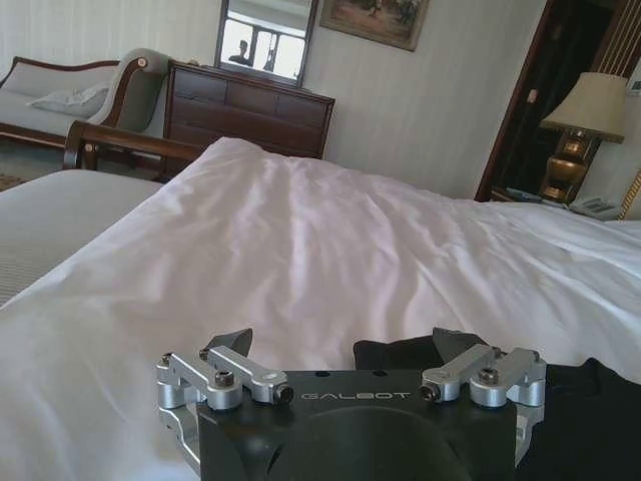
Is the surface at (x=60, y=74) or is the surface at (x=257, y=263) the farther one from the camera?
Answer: the surface at (x=60, y=74)
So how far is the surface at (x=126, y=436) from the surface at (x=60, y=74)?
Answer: About 11.2 feet, straight-line.
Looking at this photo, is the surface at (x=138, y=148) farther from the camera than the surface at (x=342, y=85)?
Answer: No.
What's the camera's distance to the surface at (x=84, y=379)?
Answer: Somewhere near 0.8 feet.
